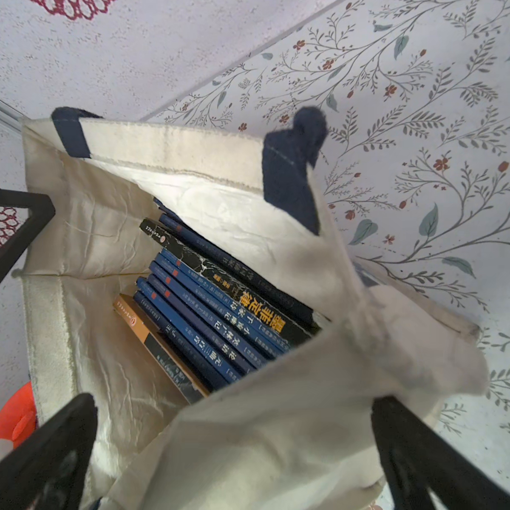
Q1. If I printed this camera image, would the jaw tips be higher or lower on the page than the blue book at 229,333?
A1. lower

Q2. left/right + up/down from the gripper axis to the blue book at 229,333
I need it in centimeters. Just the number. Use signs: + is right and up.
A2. -0.7, -6.8

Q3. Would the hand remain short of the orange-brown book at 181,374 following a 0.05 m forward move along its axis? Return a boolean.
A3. true

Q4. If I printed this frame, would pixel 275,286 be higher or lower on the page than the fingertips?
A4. higher

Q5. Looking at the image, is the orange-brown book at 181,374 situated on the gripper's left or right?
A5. left

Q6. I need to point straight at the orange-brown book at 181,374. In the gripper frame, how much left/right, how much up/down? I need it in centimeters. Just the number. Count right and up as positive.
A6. -4.7, -10.4

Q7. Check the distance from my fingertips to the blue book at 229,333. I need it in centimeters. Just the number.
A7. 13.1

